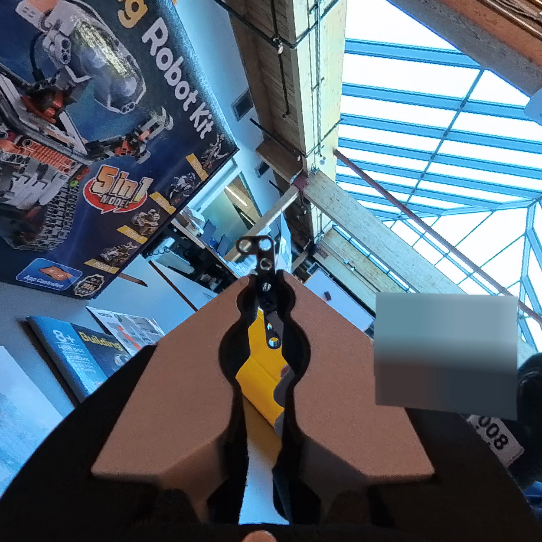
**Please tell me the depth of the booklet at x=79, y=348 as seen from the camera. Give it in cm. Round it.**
26 cm

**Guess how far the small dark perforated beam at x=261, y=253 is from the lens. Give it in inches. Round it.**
6 in

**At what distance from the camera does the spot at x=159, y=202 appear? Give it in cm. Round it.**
34 cm

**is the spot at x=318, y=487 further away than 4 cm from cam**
yes

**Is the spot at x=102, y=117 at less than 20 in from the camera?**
yes

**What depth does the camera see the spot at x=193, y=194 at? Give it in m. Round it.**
0.37 m

